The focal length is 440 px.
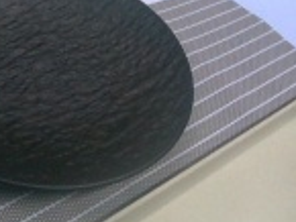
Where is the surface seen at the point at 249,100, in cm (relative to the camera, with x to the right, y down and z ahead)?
(7.3, -0.9, 35.6)

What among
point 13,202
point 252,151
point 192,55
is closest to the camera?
point 13,202

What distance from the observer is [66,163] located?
0.803 feet

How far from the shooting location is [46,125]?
0.867 feet

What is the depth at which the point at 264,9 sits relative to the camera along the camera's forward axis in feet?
1.474

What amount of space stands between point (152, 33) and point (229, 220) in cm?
14.1

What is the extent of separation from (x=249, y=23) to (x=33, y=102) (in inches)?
9.23

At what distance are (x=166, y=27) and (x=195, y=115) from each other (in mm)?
70

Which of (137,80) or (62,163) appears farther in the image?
(137,80)

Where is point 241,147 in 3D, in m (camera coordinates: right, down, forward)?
(0.058, 0.023, 0.310)

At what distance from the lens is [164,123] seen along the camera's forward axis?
28.6 centimetres

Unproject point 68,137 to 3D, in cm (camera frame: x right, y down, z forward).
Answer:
(-4.7, 1.6, 26.4)

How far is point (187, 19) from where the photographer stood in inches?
15.76

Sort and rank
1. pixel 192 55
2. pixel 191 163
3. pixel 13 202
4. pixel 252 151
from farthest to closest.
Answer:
pixel 192 55, pixel 252 151, pixel 191 163, pixel 13 202

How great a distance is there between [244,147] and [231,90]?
0.060 meters

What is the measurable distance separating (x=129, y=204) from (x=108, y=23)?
0.143 m

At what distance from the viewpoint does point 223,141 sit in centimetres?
32.0

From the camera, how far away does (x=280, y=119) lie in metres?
0.338

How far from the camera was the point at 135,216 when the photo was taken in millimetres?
250

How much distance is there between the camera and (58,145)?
25.6cm

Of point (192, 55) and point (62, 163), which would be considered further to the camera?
point (192, 55)

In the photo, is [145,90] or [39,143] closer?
[39,143]

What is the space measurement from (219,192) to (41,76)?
5.19 inches
